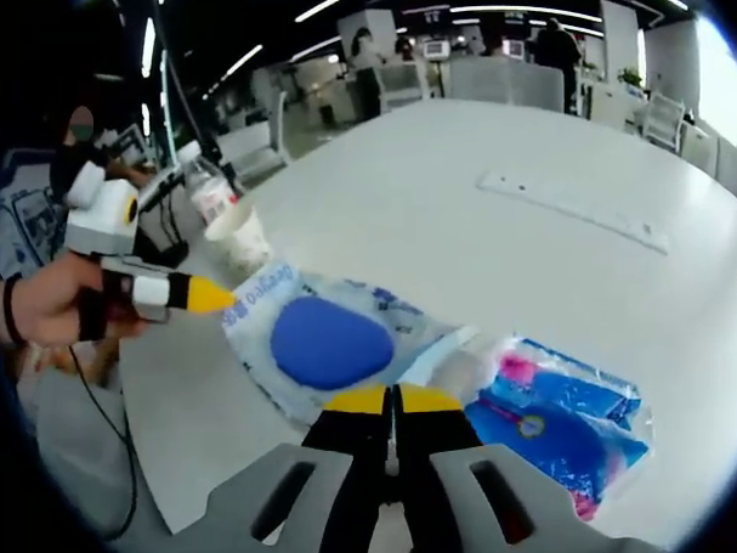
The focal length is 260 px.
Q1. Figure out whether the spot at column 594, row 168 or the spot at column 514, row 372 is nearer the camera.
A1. the spot at column 514, row 372

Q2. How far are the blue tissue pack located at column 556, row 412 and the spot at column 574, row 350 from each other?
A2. 66 mm

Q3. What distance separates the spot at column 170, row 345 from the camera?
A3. 259 mm

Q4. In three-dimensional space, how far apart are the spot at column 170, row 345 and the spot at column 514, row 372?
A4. 382 mm

